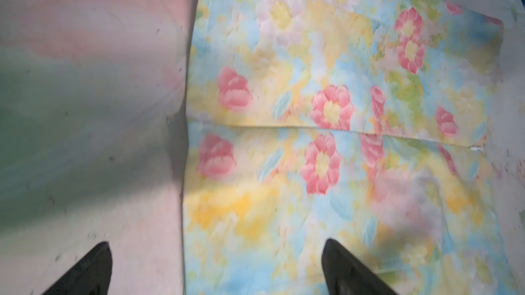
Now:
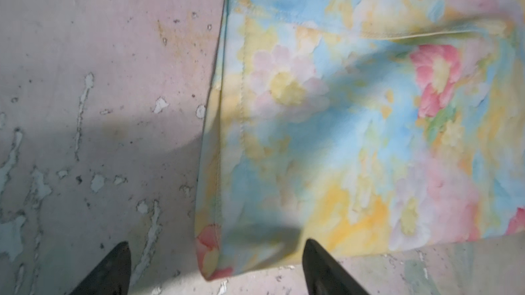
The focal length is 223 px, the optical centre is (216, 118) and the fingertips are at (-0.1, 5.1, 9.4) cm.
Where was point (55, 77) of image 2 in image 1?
out of view
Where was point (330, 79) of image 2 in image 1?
out of view
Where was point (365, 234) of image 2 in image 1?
out of view
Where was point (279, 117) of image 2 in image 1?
out of view
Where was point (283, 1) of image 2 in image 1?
[234, 282]
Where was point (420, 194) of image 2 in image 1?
out of view
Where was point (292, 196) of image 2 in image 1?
out of view
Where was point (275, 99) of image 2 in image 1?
out of view
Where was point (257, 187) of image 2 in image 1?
out of view
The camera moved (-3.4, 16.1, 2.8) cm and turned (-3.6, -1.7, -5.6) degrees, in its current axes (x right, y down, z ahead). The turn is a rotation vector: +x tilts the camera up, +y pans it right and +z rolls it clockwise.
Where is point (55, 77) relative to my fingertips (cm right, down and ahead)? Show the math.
In image 1: out of view, so can't triangulate
Depth ≈ 11.0 cm
Right of the camera = (x - centre x) · depth / focal length = (55 - 216) · 11.0 / 223 = -7.9 cm
Down from the camera = (y - centre y) · depth / focal length = (77 - 118) · 11.0 / 223 = -2.0 cm
Offset = (right, down, depth) - fingertips = (-7.9, -2.0, 11.0) - (-0.1, 5.1, 9.4) = (-7.8, -7.1, 1.6) cm
Between the fingers? no
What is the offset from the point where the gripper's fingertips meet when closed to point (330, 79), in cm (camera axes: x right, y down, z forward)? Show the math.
In image 1: out of view, so can't triangulate
Depth ≈ 13.3 cm
Right of the camera = (x - centre x) · depth / focal length = (330 - 216) · 13.3 / 223 = 6.8 cm
Down from the camera = (y - centre y) · depth / focal length = (79 - 118) · 13.3 / 223 = -2.3 cm
Offset = (right, down, depth) - fingertips = (6.8, -2.3, 13.3) - (-0.1, 5.1, 9.4) = (6.9, -7.4, 3.9) cm
Between the fingers? no
